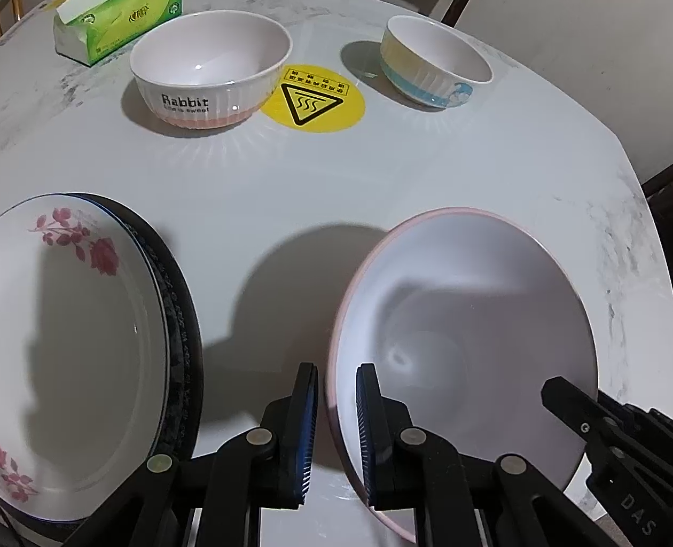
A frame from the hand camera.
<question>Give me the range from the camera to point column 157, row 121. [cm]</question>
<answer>20.9 cm</answer>
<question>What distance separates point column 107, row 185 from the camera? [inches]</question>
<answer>7.2 in</answer>
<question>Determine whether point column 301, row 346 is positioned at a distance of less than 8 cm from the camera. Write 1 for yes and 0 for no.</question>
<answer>0</answer>
